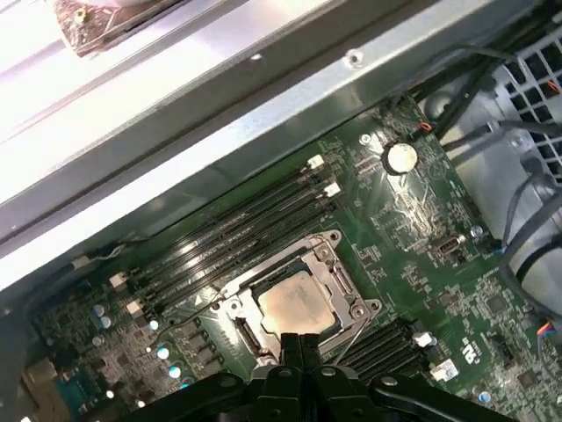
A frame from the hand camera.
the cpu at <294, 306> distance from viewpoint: 23 cm
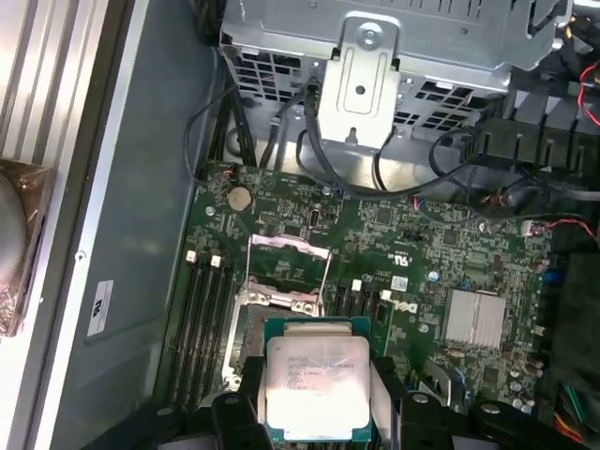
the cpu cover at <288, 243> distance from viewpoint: 27 cm
